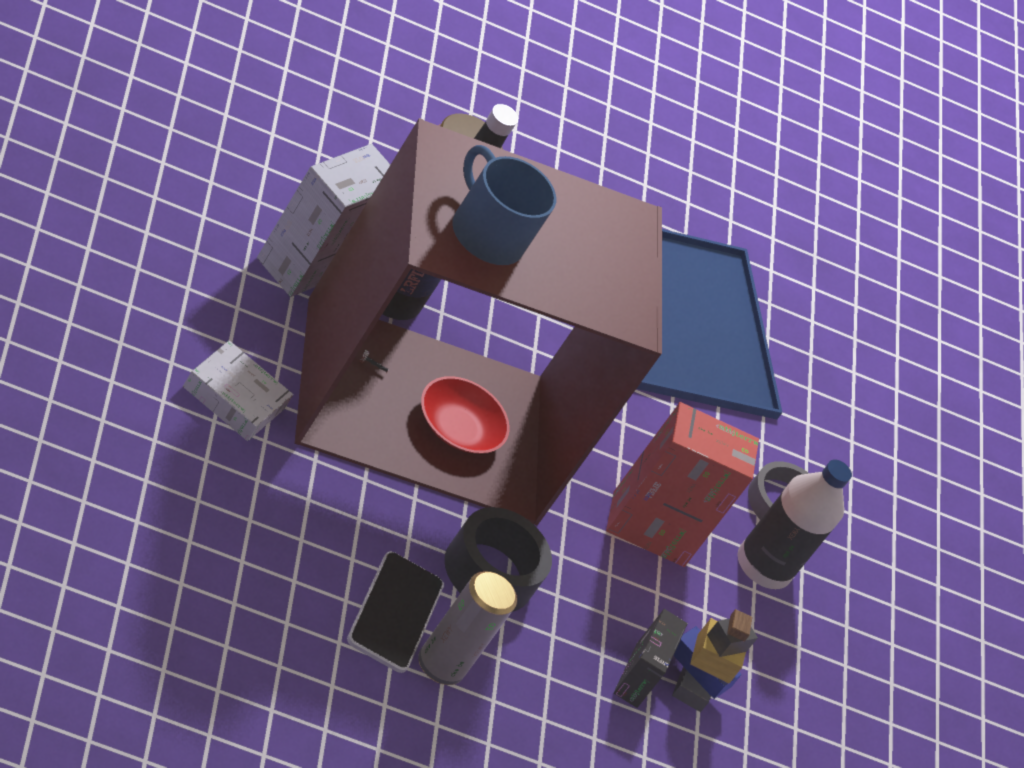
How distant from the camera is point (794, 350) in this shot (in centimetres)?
439.6

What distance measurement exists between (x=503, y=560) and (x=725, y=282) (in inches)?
24.12

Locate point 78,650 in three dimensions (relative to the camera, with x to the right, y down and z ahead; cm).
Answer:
(-42.5, 26.1, 362.2)

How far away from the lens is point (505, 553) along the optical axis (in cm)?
396.3

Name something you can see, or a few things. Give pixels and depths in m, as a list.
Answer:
- phone (395, 612): 3.829 m
- block (739, 625): 3.884 m

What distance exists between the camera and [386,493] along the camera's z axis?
3.945 m

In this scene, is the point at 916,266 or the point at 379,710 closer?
the point at 379,710

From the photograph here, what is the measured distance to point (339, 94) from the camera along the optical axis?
14.207ft

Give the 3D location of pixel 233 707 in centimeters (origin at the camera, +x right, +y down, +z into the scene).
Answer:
(-27.6, 32.0, 366.2)

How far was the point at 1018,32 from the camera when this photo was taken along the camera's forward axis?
5.038 m

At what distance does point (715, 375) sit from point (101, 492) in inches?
33.54

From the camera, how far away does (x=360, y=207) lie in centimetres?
400.4

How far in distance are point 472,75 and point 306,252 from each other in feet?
1.692

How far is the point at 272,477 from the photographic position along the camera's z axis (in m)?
3.887

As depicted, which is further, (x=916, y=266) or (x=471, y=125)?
(x=916, y=266)

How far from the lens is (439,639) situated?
12.368 feet

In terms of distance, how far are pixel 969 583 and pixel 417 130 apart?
0.889 m

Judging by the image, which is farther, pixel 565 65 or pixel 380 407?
pixel 565 65
